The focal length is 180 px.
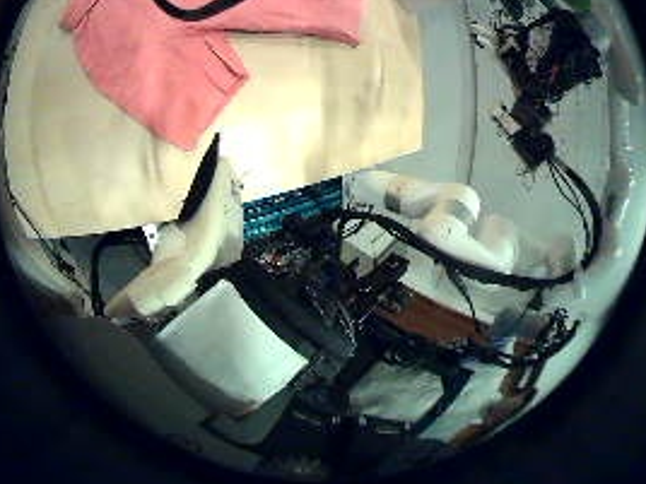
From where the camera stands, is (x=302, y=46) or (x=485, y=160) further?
(x=485, y=160)

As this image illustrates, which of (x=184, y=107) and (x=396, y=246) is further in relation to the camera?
(x=396, y=246)

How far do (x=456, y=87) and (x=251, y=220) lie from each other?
46.99 inches

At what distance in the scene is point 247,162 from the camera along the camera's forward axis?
25.9 cm

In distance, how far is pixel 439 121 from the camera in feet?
2.626

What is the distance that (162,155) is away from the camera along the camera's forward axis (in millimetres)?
181

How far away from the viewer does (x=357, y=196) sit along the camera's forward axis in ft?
1.584

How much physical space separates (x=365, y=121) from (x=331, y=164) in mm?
145

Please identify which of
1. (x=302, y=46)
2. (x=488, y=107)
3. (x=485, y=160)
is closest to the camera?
(x=302, y=46)

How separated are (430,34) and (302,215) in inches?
48.90

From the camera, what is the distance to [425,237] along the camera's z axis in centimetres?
30.6

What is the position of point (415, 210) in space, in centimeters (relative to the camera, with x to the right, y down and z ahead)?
(19.9, -5.3, 37.5)

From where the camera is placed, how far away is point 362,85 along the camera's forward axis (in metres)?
0.301

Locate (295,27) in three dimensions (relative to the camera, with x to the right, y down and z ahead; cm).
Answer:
(-4.6, -29.9, 13.4)

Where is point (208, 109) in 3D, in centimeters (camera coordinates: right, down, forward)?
(-15.9, -15.5, 17.1)

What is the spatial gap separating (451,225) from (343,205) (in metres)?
0.293

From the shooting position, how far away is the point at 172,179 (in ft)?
0.681

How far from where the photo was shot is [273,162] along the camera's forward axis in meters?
0.286

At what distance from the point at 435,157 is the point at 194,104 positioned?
1246 millimetres

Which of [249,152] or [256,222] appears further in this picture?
[256,222]

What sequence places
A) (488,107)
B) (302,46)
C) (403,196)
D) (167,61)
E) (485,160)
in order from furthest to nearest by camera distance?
(485,160)
(488,107)
(403,196)
(302,46)
(167,61)

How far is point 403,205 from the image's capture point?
386 mm

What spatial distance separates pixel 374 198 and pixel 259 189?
27.8 cm
